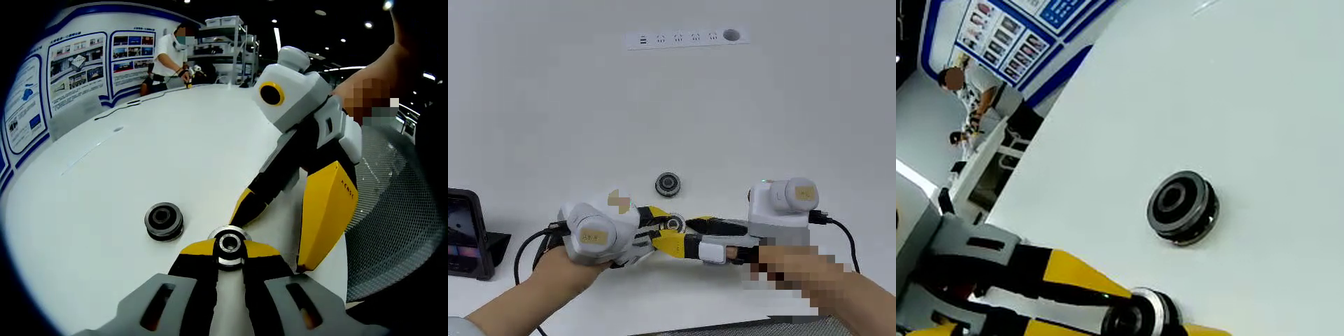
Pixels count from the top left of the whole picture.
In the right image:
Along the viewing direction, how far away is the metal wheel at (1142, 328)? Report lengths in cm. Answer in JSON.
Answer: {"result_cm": 11.5}
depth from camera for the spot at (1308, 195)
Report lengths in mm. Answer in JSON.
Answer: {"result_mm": 116}
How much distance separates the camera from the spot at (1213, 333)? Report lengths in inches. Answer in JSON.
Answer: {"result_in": 3.4}
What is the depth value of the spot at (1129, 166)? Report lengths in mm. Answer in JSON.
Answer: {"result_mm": 256}
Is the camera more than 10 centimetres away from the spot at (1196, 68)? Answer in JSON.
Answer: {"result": true}
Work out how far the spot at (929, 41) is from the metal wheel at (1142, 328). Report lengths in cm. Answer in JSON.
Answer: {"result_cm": 416.0}
